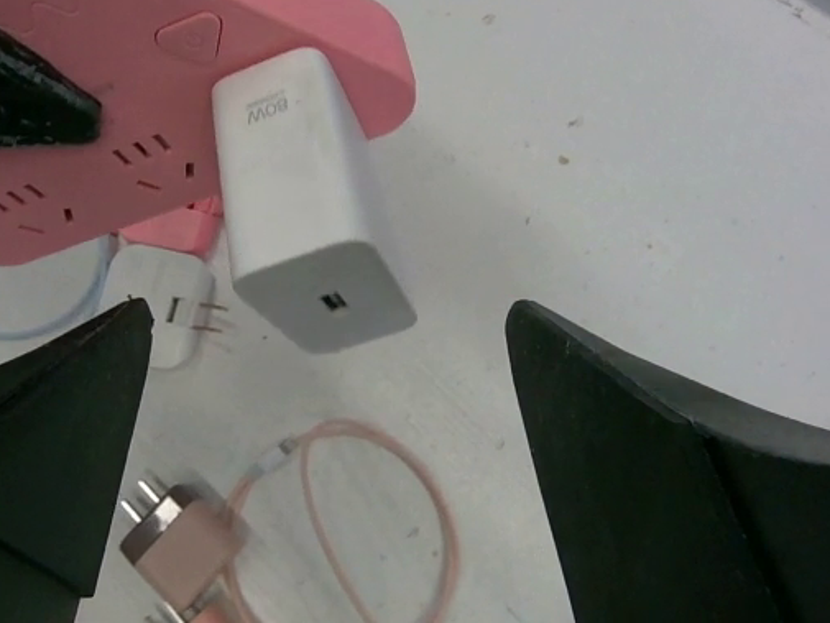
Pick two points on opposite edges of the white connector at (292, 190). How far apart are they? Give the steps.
Actual size ≈ 7.1 cm
Opposite edges: (257, 64), (338, 349)
Size in pixels = √((338 - 257)² + (349 - 64)²) = 296 px
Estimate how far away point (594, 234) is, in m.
0.382
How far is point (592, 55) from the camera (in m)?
0.418
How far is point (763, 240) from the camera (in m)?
0.381
